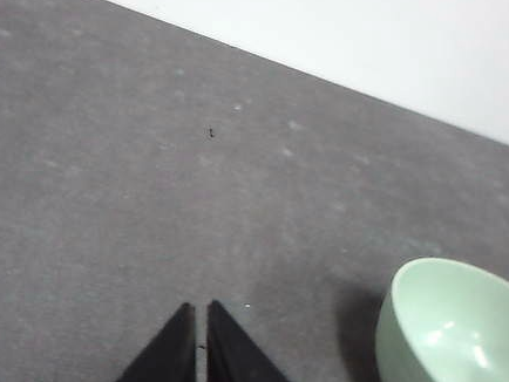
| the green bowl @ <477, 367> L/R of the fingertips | right |
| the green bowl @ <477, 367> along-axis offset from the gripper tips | 15.7 cm |
